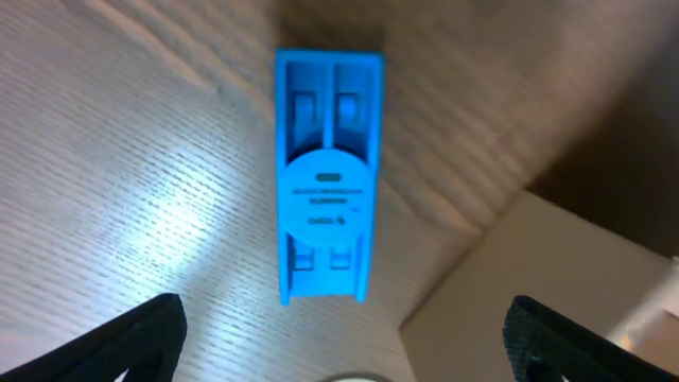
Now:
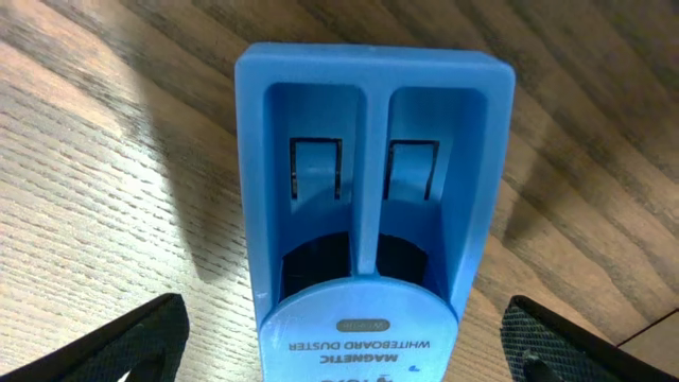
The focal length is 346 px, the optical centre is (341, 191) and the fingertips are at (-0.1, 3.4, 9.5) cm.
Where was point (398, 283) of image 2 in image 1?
[343, 151]
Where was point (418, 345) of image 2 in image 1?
[356, 192]
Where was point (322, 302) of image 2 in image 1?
[308, 161]
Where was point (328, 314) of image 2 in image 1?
[311, 170]
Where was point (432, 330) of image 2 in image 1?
[362, 182]
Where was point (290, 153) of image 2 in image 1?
[292, 99]
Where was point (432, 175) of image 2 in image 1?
[357, 112]
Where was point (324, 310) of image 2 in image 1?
[309, 167]
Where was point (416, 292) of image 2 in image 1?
[352, 156]
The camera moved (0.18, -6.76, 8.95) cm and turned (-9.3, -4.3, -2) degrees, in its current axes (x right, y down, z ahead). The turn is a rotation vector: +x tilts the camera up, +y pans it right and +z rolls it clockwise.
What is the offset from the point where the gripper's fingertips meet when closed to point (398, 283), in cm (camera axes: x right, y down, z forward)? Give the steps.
Match in image 1: (343, 151)
Lens distortion: small
Without the rotation = (343, 151) rotated by (9.3, 4.3, 2) degrees = (372, 93)
Shift in y = 93 - 283 = -190 px
Pixels from centre = 93 - 191 = -98 px
Depth = (focal length * move down - pixels from centre * move ahead) / shift = (346 * (-6.76) - (-98) * 8.95) / (-190) = (-2338.96 - (-877.1)) / (-190) = -1461.86 / (-190) = 7.7 cm
Right of the camera = (x - centre x) * depth / focal length = (398 - 341) * 7.7 / 346 = 1.3 cm
Down from the camera = (y - centre y) * depth / focal length = (283 - 191) * 7.7 / 346 = 2.0 cm
From the fingertips = (right, down, depth) - fingertips = (1.3, 2.0, 7.7) - (-0.1, 3.4, 9.5) = (1.4, -1.4, -1.8) cm
Between the fingers? no
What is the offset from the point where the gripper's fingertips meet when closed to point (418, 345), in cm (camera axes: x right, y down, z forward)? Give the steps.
Match in image 1: (356, 192)
Lens distortion: small
Without the rotation = (356, 192) rotated by (9.3, 4.3, 2) degrees = (384, 136)
Shift in y = 136 - 345 = -209 px
Pixels from centre = 136 - 191 = -55 px
Depth = (focal length * move down - pixels from centre * move ahead) / shift = (346 * (-6.76) - (-55) * 8.95) / (-209) = (-2338.96 - (-492.25)) / (-209) = -1846.71 / (-209) = 8.8 cm
Right of the camera = (x - centre x) * depth / focal length = (418 - 341) * 8.8 / 346 = 2.0 cm
Down from the camera = (y - centre y) * depth / focal length = (345 - 191) * 8.8 / 346 = 3.9 cm
From the fingertips = (right, down, depth) - fingertips = (2.0, 3.9, 8.8) - (-0.1, 3.4, 9.5) = (2.1, 0.5, -0.7) cm
Between the fingers? maybe
